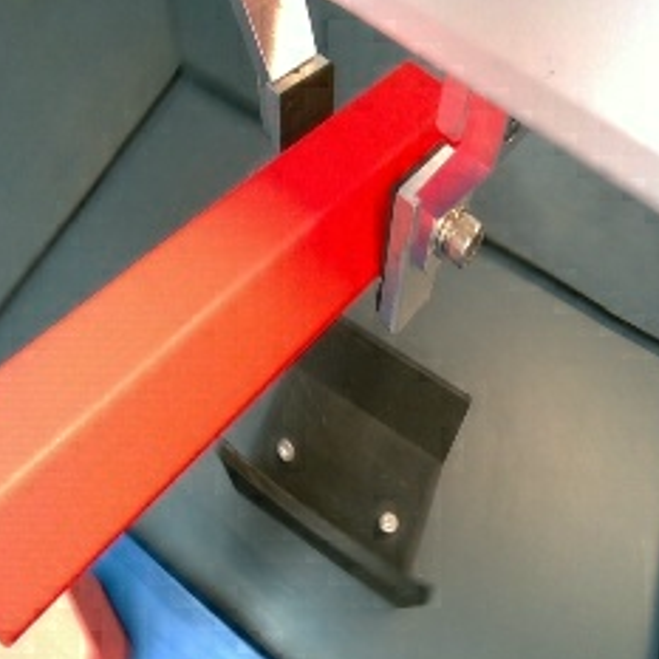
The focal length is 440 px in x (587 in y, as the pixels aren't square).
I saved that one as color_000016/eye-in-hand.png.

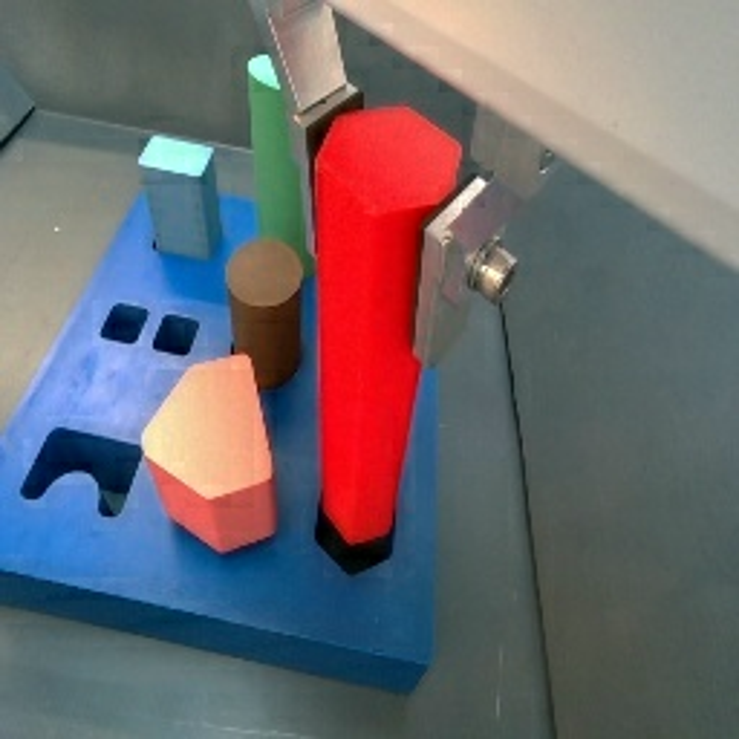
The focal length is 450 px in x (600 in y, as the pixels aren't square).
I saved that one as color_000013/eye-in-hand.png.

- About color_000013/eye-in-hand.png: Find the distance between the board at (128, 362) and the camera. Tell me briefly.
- Roughly 26 centimetres from the viewpoint.
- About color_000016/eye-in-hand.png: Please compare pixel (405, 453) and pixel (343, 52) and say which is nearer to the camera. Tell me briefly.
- Pixel (405, 453) is in front.
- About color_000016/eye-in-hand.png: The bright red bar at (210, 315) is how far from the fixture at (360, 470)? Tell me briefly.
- approx 21 centimetres
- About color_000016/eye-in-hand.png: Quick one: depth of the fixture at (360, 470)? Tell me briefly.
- The depth is 30 centimetres.
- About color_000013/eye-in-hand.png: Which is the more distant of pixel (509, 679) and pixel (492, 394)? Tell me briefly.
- Pixel (492, 394) is the farther one.
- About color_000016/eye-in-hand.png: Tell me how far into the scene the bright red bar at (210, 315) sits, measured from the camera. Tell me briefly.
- Its depth is about 10 centimetres.
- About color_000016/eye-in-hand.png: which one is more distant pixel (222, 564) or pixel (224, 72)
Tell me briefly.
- That would be pixel (224, 72).
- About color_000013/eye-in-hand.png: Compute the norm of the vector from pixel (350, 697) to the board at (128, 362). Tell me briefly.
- Just about 19 centimetres.
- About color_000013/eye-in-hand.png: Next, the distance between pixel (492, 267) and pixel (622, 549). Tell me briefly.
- Just about 19 centimetres.
